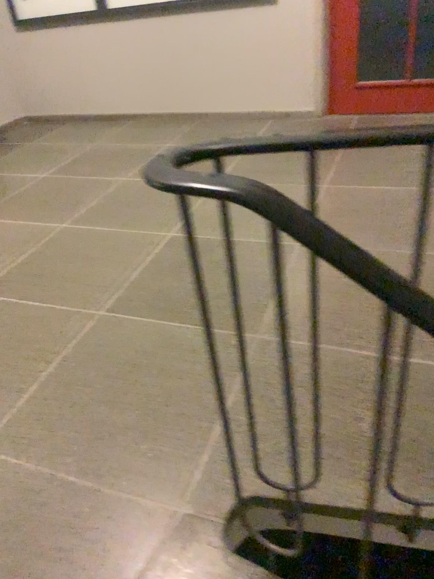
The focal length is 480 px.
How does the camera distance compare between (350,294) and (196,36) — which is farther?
(196,36)

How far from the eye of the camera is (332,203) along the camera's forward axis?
257cm

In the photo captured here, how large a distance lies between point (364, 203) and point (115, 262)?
1.32 m

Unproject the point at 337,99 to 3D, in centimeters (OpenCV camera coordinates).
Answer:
(95, -145, 378)

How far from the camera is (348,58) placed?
11.9 feet

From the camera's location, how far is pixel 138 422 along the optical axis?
146cm

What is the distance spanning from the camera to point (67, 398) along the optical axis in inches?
62.2

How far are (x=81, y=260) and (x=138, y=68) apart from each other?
2.59 m

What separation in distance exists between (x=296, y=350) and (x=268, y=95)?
9.52 feet

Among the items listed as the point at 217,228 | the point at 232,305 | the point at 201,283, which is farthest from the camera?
the point at 217,228

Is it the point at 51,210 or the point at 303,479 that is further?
the point at 51,210

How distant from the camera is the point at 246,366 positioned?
5.22 ft

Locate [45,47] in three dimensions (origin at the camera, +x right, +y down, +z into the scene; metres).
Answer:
(-1.56, -2.16, 4.39)

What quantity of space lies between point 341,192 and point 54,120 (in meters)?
3.32

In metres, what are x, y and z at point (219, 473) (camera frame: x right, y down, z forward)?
(0.01, 0.51, 1.28)

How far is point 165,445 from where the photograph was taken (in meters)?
1.38

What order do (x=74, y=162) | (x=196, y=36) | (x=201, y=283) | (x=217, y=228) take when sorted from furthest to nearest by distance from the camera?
(x=196, y=36)
(x=74, y=162)
(x=217, y=228)
(x=201, y=283)

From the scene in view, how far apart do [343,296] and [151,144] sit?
8.09ft

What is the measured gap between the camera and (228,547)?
1134 millimetres

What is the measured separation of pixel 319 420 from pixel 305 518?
267 mm

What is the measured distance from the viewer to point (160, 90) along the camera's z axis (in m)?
4.25

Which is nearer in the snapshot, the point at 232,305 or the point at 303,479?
the point at 232,305

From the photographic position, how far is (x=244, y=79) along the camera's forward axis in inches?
155
